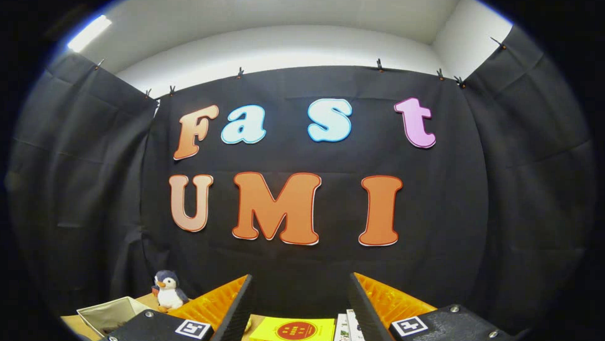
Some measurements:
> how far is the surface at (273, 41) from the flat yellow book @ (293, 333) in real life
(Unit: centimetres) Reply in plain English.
They're about 182.2 cm apart.
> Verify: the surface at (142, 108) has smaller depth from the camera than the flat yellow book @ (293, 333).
No.
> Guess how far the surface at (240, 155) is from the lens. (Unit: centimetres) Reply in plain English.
It's 90.5 cm away.
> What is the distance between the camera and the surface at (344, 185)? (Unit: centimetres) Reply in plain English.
About 76.4 cm from the camera.
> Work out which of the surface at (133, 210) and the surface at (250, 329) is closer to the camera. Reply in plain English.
The surface at (250, 329), I think.
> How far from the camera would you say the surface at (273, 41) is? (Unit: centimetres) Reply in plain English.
Close to 117.5 cm.
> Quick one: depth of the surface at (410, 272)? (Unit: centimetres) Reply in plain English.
62.1 cm or so.
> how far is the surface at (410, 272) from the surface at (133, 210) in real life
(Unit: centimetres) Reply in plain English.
Roughly 152.0 cm.
